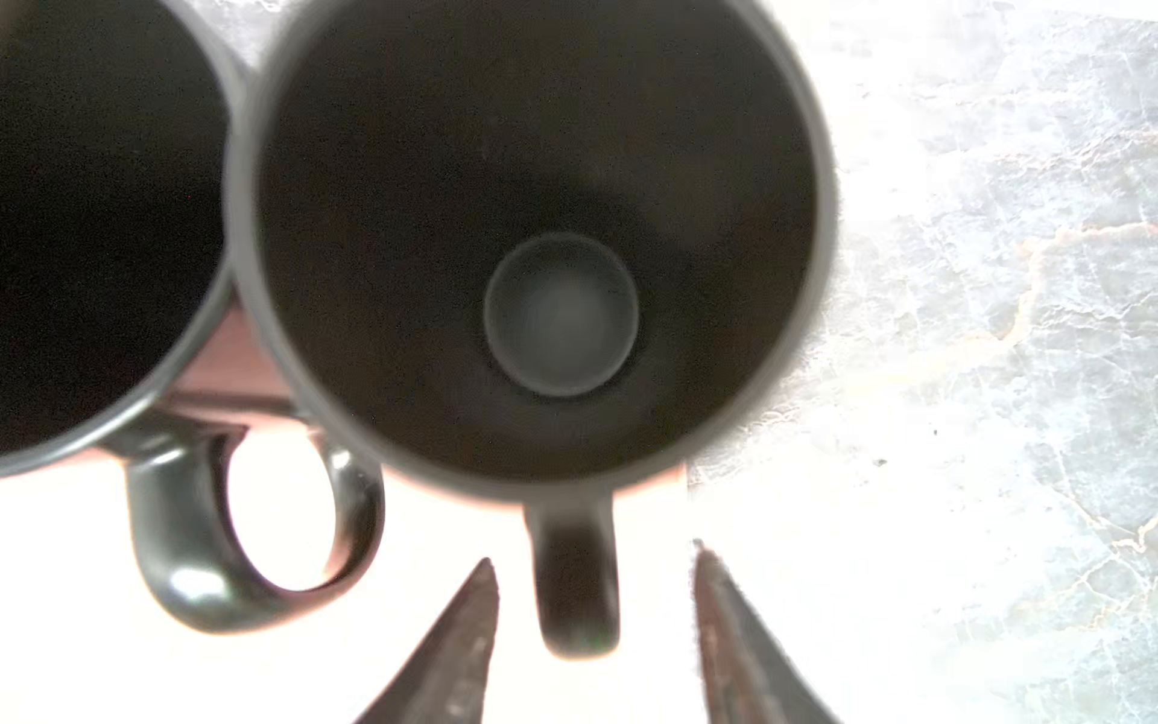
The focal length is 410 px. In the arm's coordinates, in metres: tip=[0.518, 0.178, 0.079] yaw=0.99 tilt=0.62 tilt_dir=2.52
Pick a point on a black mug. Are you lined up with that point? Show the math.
Black mug: pixel (122, 84)
Going straight down, the gripper lands at: (584, 518)
Offset right in the image ~ -0.094 m
Offset up in the image ~ 0.096 m
Image right, in the arm's axes = (cos(yaw), sin(yaw)) = (cos(0.99), sin(0.99)) = (0.549, 0.836)
Image up, in the arm's axes = (-sin(yaw), cos(yaw)) = (-0.836, 0.549)
Move = offset right * image right + offset up * image up = -0.094 * (0.549, 0.836) + 0.096 * (-0.836, 0.549) = (-0.132, -0.026) m
New position = tip + move = (0.518, 0.178) + (-0.132, -0.026) = (0.386, 0.152) m
Distance to move = sqrt((-0.132)**2 + (-0.026)**2) = 0.135 m
Lined up (within 0.02 m)? 0.135 >= 0.02, so no
